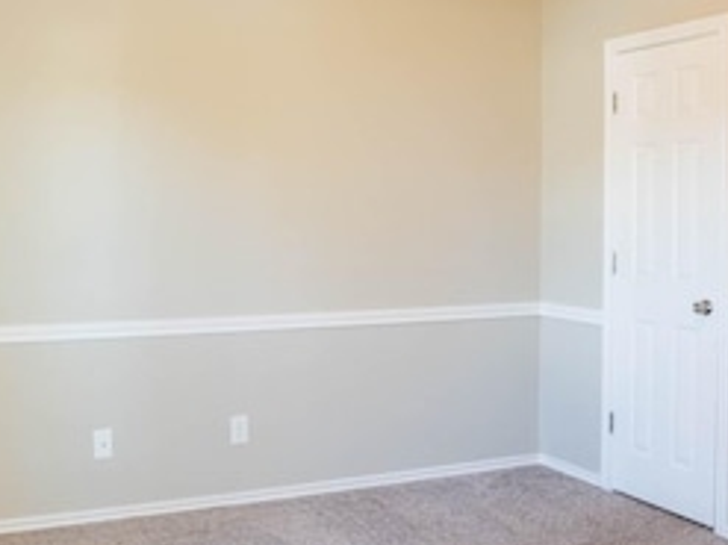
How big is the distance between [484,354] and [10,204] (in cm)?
239

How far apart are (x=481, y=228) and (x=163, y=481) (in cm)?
196

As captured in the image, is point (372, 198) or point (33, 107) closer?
point (33, 107)

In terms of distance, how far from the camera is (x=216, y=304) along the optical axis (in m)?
4.07

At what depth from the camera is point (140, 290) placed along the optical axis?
3.91m

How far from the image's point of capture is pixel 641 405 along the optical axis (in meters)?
4.19

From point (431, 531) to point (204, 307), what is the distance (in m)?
1.35

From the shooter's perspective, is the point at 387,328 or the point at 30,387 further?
the point at 387,328

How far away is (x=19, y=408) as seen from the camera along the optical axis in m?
3.72

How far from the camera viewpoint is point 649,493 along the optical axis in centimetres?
417

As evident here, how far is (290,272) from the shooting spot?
4.22 m

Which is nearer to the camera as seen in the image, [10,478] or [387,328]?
[10,478]

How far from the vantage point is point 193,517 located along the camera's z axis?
395 cm

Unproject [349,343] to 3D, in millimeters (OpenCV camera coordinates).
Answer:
(-77, 329, 4362)

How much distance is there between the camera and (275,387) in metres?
4.21

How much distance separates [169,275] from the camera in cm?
396

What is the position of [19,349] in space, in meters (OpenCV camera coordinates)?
(-1.41, 0.31, 3.71)

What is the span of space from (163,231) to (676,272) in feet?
7.23

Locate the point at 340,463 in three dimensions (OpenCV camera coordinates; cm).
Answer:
(-12, 90, 437)

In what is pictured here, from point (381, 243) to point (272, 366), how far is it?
2.59 feet

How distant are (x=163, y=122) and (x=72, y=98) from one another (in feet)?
1.28
